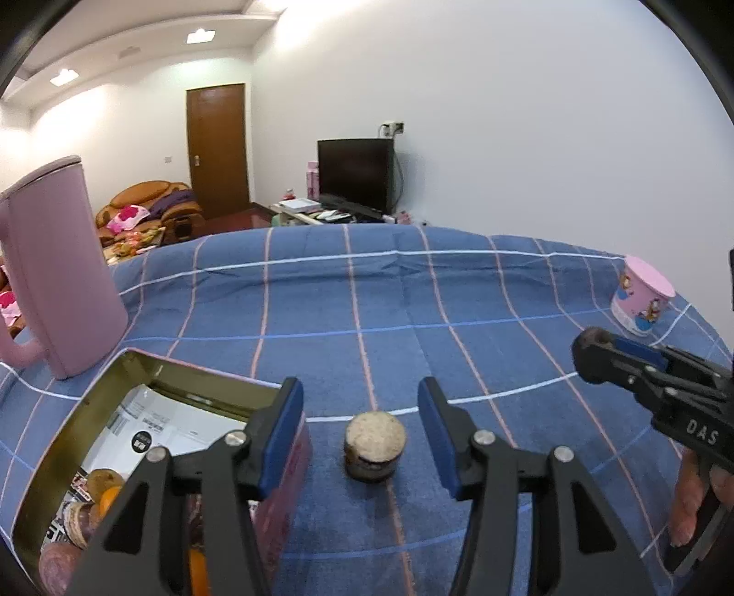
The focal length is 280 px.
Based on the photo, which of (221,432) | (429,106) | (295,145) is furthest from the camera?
(295,145)

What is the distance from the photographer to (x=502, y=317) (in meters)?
0.278

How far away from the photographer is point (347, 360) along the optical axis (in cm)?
22.5

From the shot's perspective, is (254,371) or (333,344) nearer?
(254,371)

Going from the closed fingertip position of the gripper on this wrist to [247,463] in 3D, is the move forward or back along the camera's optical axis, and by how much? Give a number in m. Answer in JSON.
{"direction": "back", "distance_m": 0.063}

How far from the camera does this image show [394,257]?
296 mm

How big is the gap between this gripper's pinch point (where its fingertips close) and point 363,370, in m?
0.086

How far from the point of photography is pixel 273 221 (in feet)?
8.293

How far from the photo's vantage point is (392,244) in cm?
30.3

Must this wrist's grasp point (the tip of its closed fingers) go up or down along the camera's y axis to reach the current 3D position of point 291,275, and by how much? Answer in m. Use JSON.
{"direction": "up", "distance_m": 0.074}

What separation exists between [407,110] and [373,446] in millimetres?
1668

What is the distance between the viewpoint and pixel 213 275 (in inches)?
11.05

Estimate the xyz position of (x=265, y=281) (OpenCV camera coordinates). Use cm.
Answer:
(-9.8, -3.4, 28.2)

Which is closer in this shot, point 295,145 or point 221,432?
point 221,432

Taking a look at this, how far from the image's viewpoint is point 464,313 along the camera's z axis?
282 mm

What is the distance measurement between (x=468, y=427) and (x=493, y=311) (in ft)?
0.779

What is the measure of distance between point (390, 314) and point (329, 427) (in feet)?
0.448

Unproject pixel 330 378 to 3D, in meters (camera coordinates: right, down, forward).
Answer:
(-0.021, 0.049, 0.207)

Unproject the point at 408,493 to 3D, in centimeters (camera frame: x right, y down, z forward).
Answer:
(2.8, 10.1, 13.2)

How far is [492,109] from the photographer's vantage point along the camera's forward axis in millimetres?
876

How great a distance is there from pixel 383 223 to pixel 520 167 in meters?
0.994

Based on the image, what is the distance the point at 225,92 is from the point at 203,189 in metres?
1.535

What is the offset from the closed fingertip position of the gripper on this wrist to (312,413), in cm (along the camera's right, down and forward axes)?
(-3.1, 3.3, 5.0)

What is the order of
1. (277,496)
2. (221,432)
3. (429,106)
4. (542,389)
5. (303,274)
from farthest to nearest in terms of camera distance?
(429,106) > (303,274) > (542,389) > (221,432) > (277,496)

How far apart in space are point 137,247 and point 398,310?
6.212ft

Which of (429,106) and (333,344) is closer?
(333,344)

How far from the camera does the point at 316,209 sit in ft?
6.289
